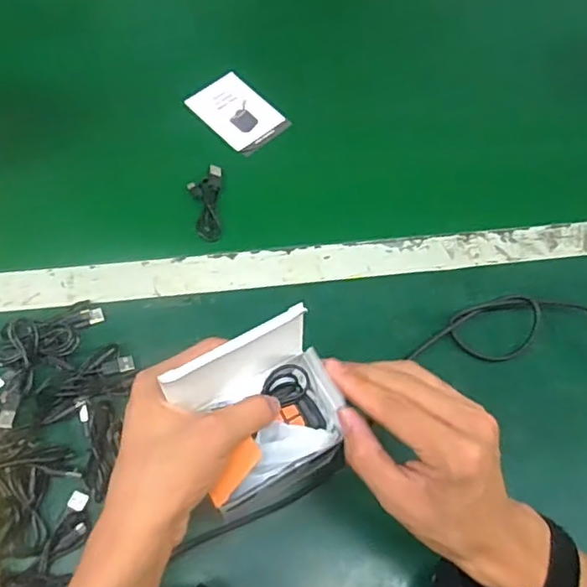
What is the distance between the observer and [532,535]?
0.371 metres

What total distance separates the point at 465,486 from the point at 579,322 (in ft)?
0.911

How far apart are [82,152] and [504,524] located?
0.705 metres

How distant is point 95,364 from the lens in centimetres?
48.8

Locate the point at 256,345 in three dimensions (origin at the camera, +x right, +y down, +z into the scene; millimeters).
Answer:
(-24, 33, 376)

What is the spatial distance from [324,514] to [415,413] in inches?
6.56

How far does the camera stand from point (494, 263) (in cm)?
58.6

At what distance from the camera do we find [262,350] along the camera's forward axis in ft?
1.252

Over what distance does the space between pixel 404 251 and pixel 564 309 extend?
6.16 inches

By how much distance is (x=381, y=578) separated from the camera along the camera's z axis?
447 millimetres

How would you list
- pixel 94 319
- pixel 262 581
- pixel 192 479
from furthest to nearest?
pixel 94 319, pixel 262 581, pixel 192 479

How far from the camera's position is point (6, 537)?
0.425 m

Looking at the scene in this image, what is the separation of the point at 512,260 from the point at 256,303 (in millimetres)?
263

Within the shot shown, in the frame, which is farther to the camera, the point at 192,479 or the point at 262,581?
the point at 262,581

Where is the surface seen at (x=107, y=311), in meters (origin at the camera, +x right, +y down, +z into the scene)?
(-0.166, 0.016, 0.523)

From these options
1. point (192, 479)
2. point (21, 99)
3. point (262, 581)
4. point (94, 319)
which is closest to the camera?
point (192, 479)

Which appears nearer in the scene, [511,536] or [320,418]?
[511,536]

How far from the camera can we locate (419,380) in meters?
0.366

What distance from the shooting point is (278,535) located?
457 millimetres

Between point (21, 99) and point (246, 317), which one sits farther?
point (21, 99)

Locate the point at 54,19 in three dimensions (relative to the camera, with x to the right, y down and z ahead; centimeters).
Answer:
(-29.5, -33.9, 72.5)

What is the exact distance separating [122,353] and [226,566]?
0.192m

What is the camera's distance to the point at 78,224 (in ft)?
2.737
